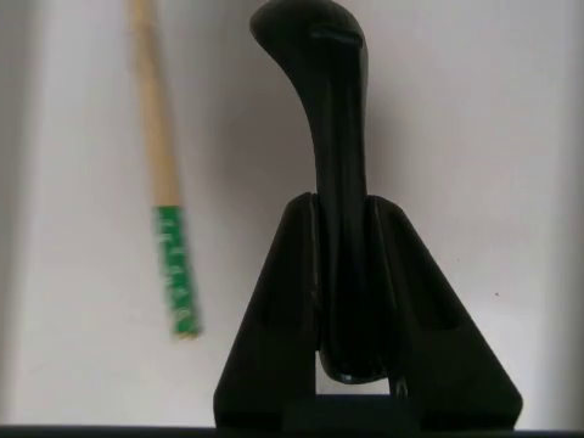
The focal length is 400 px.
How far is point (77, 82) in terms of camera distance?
22.9 centimetres

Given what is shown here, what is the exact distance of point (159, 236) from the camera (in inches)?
8.90

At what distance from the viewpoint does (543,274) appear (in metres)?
0.221

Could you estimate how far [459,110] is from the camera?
0.733 feet

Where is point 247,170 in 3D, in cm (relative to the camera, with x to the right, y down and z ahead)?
(-2.5, -2.7, 22.8)

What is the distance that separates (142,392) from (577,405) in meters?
0.242

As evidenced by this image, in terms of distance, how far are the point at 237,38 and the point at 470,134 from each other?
0.144 metres

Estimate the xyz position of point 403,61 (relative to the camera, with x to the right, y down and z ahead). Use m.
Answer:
(0.064, -0.091, 0.224)

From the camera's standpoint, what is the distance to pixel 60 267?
0.755 feet

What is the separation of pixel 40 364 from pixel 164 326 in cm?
7.4

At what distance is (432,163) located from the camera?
0.737ft

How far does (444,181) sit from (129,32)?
7.78 inches

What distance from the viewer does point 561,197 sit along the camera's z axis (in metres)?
0.220

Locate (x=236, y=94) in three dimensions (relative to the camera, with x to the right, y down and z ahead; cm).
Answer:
(-3.1, -7.1, 22.9)

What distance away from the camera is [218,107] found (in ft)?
0.753

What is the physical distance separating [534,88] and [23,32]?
0.932 ft

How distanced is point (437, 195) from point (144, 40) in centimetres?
18.9

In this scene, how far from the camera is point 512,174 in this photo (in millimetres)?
222
